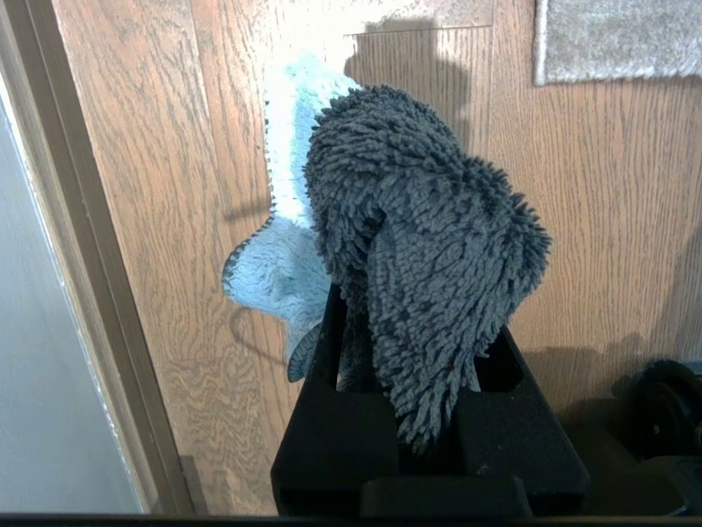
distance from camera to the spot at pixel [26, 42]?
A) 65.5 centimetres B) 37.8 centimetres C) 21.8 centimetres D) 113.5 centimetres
B) 37.8 centimetres
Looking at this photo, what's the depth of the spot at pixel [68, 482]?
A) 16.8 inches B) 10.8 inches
A) 16.8 inches
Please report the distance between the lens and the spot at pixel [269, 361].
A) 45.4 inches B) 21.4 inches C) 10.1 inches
B) 21.4 inches
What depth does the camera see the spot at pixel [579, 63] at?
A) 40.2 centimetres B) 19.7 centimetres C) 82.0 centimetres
A) 40.2 centimetres
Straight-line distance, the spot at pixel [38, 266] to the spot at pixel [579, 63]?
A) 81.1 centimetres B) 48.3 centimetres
B) 48.3 centimetres
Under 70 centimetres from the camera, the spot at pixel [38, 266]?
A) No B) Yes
B) Yes
